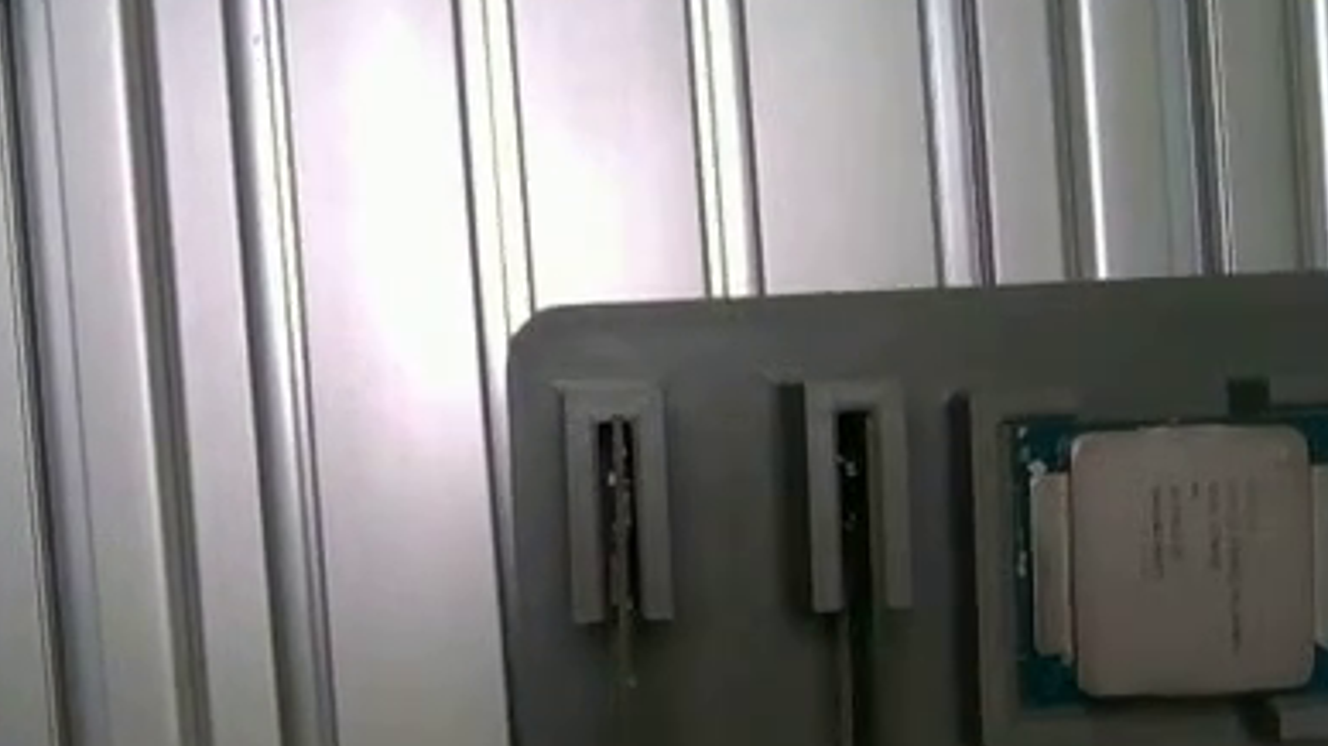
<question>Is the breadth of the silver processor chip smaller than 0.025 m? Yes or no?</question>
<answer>No</answer>
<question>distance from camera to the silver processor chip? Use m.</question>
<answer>0.209</answer>
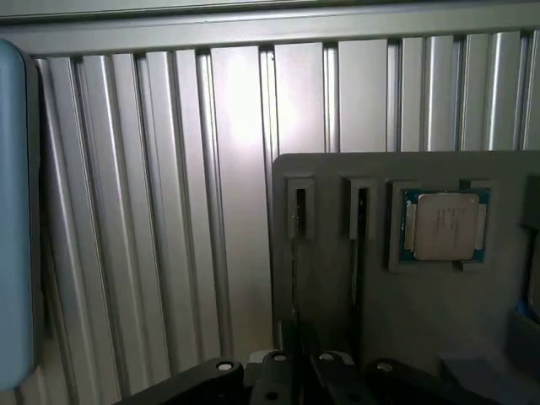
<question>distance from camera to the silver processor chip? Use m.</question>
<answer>0.202</answer>
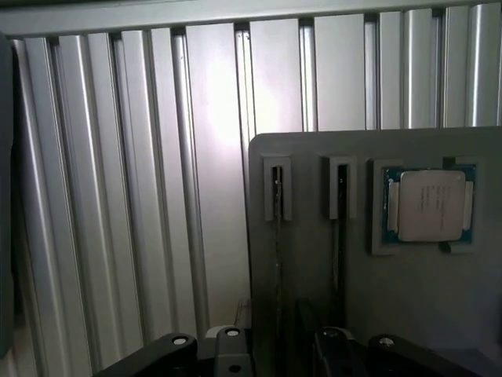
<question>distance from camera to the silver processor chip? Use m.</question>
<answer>0.177</answer>
